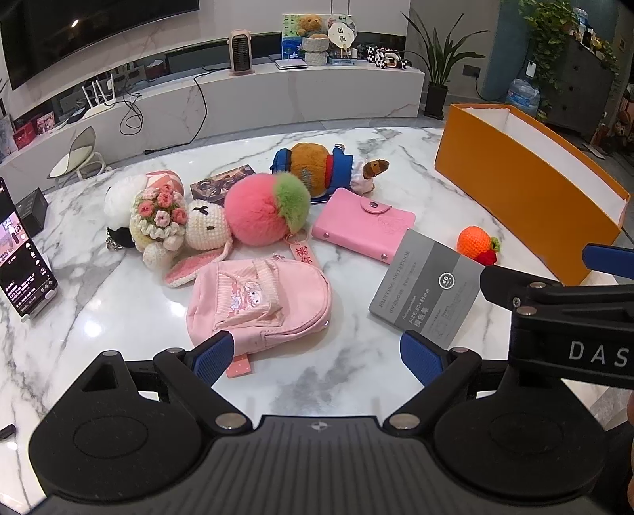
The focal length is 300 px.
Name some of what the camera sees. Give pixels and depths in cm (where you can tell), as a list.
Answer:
- black box (34, 206)
- crochet bunny (174, 226): 26.3 cm
- orange box (527, 190): 30.4 cm
- pink-green pompom (266, 206): 28.2 cm
- stand (42, 304)
- pink mini backpack (258, 305): 23.2 cm

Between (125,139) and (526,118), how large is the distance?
1.630m

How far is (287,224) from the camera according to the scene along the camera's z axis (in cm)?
30.0

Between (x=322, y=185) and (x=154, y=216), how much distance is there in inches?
7.92

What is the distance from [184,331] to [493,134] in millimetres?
435

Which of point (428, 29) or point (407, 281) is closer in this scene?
point (407, 281)

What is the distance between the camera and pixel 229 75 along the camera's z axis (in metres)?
1.174

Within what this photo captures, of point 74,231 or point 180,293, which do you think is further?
point 74,231

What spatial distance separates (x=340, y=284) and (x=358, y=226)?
0.069m

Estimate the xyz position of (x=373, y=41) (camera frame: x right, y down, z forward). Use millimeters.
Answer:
(334, -1378, 1410)

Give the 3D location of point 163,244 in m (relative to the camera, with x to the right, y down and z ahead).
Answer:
(-0.155, -0.020, 0.265)

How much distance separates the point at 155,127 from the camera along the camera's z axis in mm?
1206

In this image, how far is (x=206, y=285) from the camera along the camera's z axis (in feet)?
0.793

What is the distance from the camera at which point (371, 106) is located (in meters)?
1.474

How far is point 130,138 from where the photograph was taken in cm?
118.4

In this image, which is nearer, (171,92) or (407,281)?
(407,281)

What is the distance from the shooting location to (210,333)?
8.45 inches

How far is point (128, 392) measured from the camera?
0.063 m
